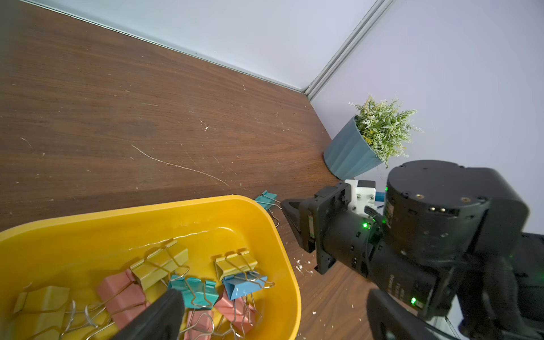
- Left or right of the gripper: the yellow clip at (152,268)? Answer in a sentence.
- Relative to the gripper, the yellow clip at (152,268) is on the left.
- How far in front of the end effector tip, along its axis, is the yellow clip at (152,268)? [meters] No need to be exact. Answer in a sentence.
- Along where the gripper points, the separation between its tips and the yellow clip at (152,268) is 0.08 meters.
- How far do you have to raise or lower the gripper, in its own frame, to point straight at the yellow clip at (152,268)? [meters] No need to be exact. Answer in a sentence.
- In the end effector's frame, the vertical correction needed to align with the yellow clip at (152,268) is 0.08 meters down.
